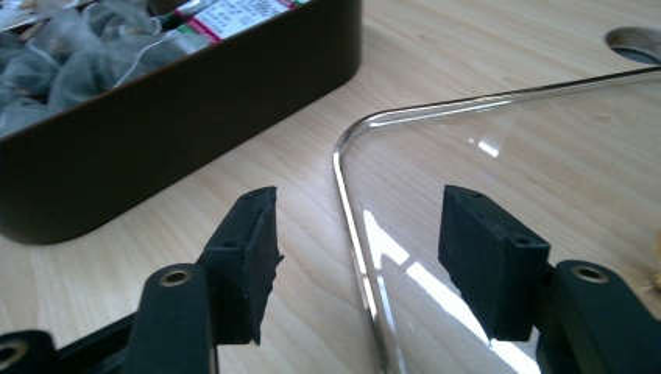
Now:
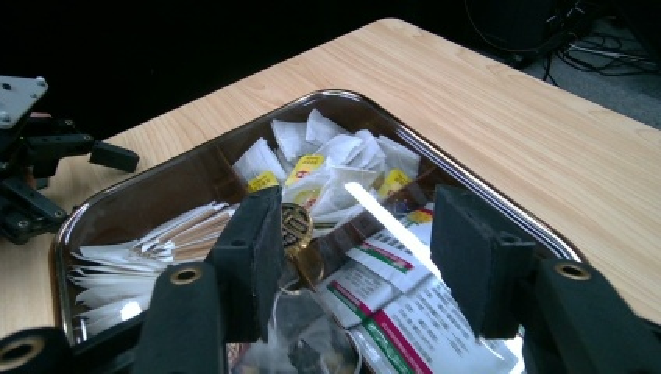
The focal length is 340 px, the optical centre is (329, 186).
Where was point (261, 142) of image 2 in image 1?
out of view
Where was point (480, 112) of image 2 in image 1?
out of view
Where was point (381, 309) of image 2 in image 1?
[190, 13]
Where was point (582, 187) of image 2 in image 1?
out of view
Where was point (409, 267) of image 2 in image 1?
out of view
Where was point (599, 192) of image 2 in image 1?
out of view
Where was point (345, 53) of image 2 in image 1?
out of view
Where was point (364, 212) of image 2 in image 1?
out of view
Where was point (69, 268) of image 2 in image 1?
out of view
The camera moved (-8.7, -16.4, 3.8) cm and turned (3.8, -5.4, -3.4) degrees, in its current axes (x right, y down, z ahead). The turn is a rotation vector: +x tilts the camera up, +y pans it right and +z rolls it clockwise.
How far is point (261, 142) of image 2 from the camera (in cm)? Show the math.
Match in image 1: out of view, so can't triangulate
Estimated depth ≈ 28.1 cm
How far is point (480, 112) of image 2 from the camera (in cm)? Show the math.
Match in image 1: out of view, so can't triangulate
Estimated depth ≈ 35.7 cm
